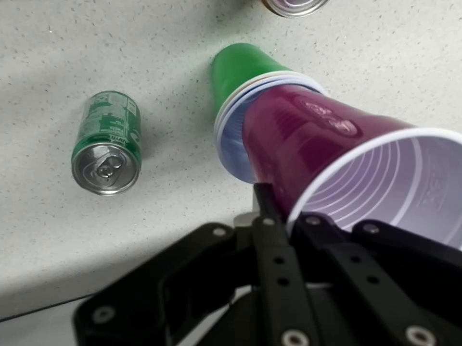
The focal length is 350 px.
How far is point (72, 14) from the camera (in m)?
0.31
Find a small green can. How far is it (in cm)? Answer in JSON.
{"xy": [106, 157], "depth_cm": 28.7}
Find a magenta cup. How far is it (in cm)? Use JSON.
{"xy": [335, 143], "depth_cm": 13.4}
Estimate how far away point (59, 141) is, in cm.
39.0
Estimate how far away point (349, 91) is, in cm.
39.9
